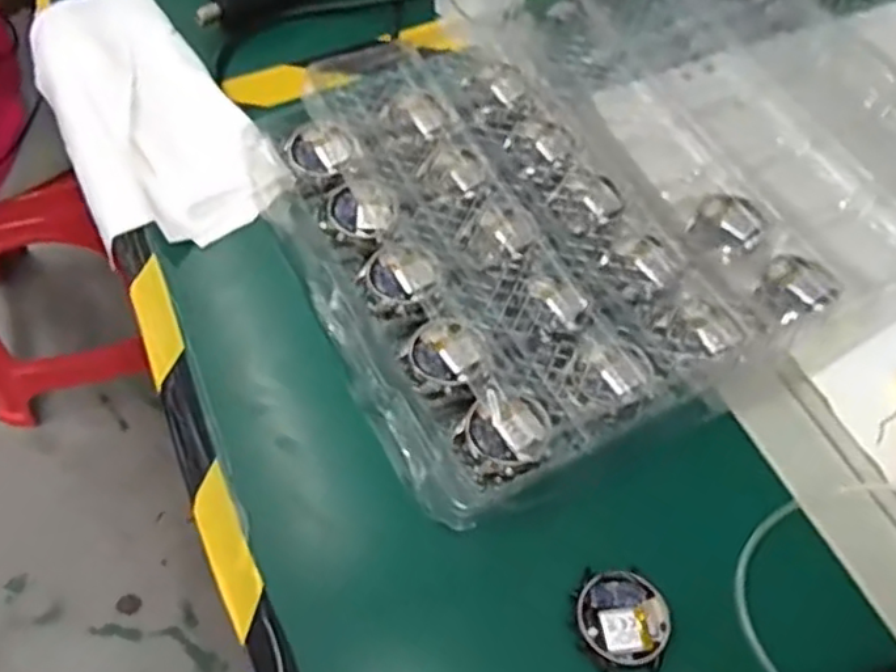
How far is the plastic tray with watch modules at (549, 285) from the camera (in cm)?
50.7
